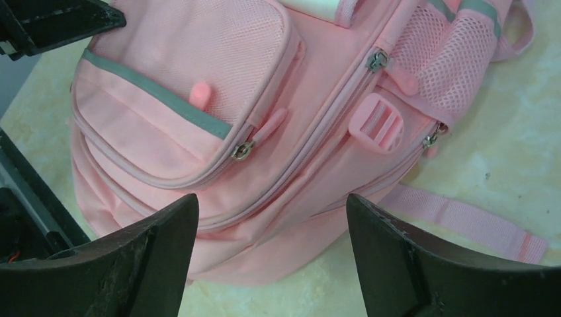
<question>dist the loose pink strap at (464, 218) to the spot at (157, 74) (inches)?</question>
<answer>10.7 in or so.</answer>
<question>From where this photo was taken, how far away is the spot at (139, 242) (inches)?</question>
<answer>That's 3.4 in.</answer>
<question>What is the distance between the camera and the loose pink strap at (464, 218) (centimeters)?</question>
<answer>23.0 cm from the camera.</answer>
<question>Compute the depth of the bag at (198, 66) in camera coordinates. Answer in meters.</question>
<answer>The camera is 0.202 m from the bag at (198, 66).</answer>
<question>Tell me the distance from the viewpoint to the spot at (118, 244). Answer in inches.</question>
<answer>Around 3.2 in.</answer>
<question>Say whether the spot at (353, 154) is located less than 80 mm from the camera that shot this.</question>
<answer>No.</answer>
